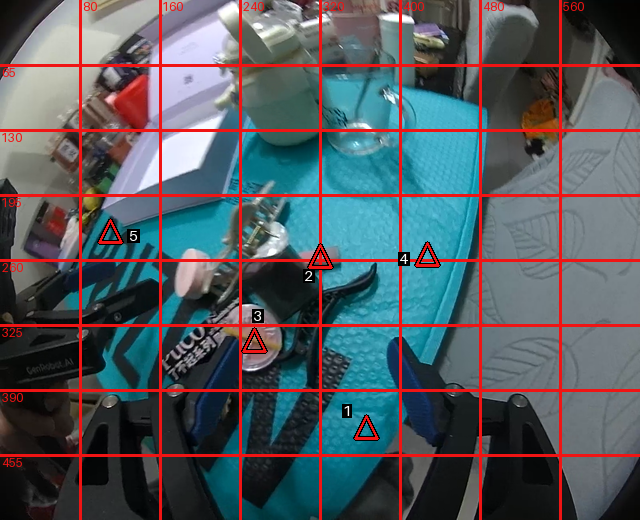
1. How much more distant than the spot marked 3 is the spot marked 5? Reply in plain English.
Around 149 millimeters, I think.
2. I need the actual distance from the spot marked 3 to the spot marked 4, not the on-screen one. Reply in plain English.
Looks like 164 millimeters.
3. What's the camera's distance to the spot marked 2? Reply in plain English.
Approximately 212 millimeters.
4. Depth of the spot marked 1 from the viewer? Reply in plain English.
I'd estimate 162 millimeters.
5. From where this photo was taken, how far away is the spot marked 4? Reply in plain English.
199 millimeters from the camera.
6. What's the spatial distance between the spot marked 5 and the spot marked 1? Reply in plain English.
The distance is about 502 millimeters.
